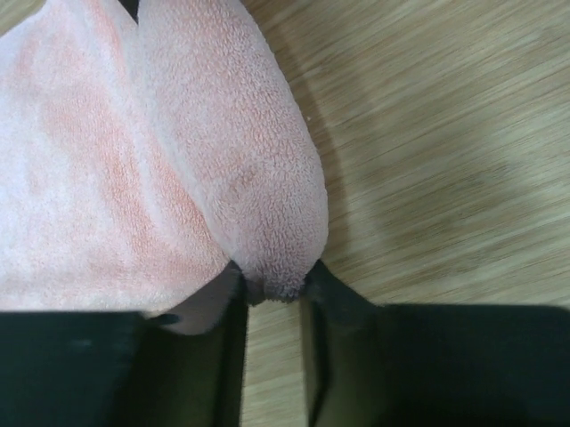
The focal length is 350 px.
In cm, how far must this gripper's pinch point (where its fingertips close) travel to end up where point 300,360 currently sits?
4.7

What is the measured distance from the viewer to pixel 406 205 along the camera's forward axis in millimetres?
142

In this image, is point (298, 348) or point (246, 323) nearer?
point (246, 323)

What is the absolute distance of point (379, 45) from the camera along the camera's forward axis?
0.149m

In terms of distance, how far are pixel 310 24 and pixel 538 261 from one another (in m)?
0.137

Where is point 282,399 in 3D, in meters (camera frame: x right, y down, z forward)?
(-0.001, 0.083, 0.156)

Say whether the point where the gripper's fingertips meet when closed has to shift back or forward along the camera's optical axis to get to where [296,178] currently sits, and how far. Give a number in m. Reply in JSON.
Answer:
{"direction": "back", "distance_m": 0.020}

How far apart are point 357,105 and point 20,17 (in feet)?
0.773

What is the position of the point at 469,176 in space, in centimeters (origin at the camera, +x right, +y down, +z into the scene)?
(7.1, -1.5, 13.5)

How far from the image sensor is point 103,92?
0.175 meters

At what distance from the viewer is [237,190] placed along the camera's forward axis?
0.427 ft

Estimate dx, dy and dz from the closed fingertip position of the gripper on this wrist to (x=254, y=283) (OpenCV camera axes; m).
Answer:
(-0.008, 0.006, -0.023)

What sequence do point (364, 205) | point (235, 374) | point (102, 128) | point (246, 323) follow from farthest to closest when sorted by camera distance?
point (102, 128)
point (364, 205)
point (246, 323)
point (235, 374)

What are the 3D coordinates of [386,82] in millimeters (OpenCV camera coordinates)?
(43, -56, 147)

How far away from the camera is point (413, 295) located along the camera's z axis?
0.140 meters

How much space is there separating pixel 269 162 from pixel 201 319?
0.225 feet

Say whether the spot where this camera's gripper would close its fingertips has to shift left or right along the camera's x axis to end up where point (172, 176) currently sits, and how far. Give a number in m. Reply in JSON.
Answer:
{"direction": "left", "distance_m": 0.048}

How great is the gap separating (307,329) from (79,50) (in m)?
0.183

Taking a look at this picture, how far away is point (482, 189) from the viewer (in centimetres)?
13.3

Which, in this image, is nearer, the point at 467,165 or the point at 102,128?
the point at 467,165

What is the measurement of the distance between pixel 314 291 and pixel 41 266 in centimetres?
16.5

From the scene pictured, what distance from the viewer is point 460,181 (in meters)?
0.136

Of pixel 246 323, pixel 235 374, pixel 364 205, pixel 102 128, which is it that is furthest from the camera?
pixel 102 128

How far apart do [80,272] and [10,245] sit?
0.172 ft

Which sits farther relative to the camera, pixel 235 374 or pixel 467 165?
pixel 467 165

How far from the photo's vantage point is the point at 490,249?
13.1 centimetres

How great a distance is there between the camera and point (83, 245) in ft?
0.588
